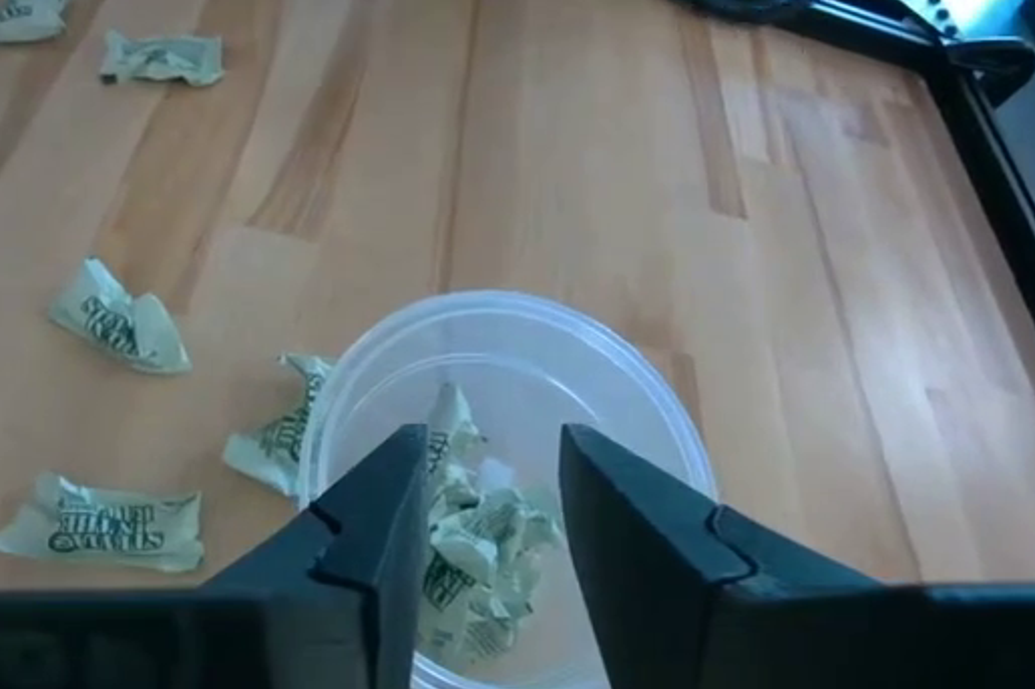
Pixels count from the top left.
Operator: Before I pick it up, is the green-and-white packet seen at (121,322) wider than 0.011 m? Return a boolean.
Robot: true
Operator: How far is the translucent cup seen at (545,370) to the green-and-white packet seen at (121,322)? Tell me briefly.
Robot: approx 0.151 m
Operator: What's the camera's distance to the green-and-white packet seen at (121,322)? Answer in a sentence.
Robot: The camera is 0.233 m from the green-and-white packet seen at (121,322).
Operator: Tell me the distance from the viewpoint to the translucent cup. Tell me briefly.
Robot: Around 0.200 m.
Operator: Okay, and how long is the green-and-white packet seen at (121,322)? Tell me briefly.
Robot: Looks like 0.053 m.
